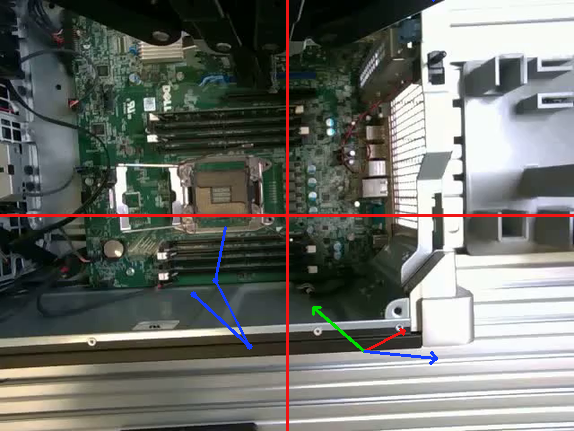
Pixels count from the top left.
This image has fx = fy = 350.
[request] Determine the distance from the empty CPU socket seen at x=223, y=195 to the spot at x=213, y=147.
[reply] 0.049 m
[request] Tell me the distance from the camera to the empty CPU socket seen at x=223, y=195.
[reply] 0.359 m
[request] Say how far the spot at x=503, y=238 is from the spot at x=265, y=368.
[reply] 0.282 m
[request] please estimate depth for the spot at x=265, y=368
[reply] 0.390 m
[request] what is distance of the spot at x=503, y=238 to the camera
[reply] 0.340 m
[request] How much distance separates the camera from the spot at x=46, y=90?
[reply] 0.368 m
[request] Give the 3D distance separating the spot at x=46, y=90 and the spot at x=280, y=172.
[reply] 0.262 m
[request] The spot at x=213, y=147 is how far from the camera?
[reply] 0.355 m
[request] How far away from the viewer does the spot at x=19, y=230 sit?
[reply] 0.351 m
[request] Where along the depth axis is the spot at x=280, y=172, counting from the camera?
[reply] 0.360 m
